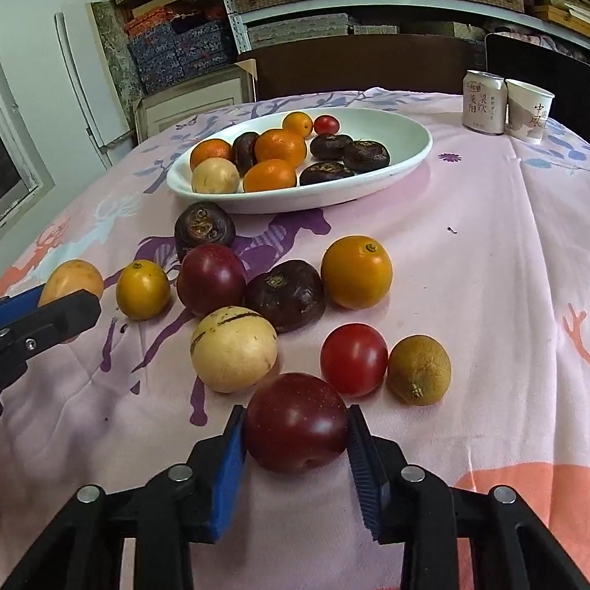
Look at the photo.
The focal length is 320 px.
If the pale yellow round fruit seen at (x=234, y=351) were pushed straight away from the paper cup, which way would it move from the camera's view, right or left?
Answer: left
Which side of the frame, left or right, is free of the pink patterned cloth seen at (x=528, y=254)?
Answer: left
Is the part of the pink patterned cloth seen at (x=528, y=254) lost if only the right half of the frame is kept?
Answer: no
Assuming grippers parked at each side edge of the image and the closer one picks things up, will the right gripper pick up the paper cup?
Answer: yes
If this photo were printed as a transparency, would the white plate seen at (x=408, y=143) appear on the right or left when viewed face-up?
Answer: right
Which direction, left or right, should a viewer glance to move from the small red tomato seen at (x=354, y=351) over to the pale yellow round fruit seen at (x=234, y=351) in this picture?
Answer: left
